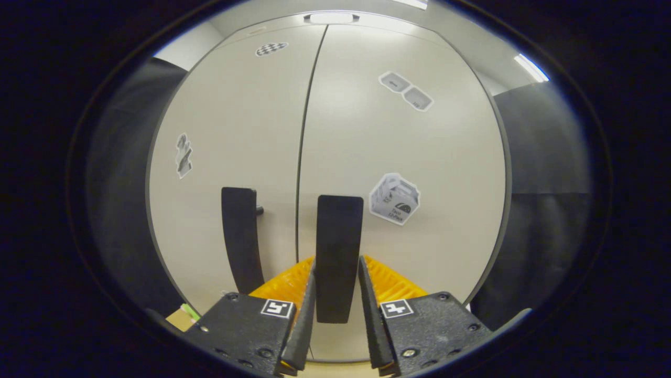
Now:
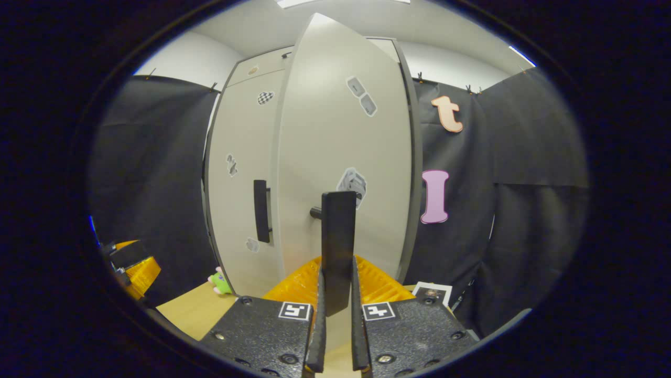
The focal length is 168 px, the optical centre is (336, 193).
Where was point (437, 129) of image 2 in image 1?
hidden
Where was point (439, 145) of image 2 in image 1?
hidden
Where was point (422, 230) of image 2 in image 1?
hidden
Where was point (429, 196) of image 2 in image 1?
hidden
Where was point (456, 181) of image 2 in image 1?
hidden
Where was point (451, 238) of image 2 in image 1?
hidden
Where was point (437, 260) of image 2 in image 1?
hidden
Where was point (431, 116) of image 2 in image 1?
hidden
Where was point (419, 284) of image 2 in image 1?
hidden
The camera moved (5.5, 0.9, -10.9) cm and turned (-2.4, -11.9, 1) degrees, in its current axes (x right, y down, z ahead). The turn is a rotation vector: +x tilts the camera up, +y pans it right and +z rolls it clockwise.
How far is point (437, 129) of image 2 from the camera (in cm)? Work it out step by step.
In image 1: hidden, so can't triangulate
Depth: about 83.6 cm
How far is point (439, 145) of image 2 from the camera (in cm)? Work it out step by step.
In image 1: hidden, so can't triangulate
Depth: about 83.5 cm
